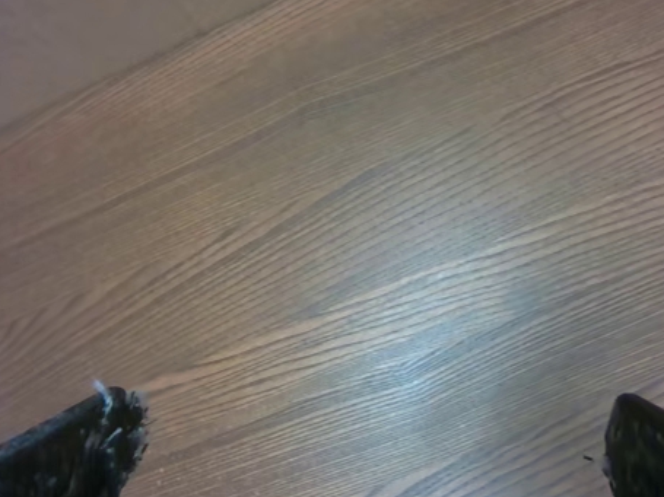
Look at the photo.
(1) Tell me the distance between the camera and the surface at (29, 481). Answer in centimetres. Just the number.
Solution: 7.0
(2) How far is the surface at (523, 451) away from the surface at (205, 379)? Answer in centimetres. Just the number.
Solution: 30.3
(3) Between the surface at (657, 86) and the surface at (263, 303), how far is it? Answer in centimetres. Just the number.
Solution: 44.3
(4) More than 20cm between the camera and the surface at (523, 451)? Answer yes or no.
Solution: yes
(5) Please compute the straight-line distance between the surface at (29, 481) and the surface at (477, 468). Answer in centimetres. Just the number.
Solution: 39.5
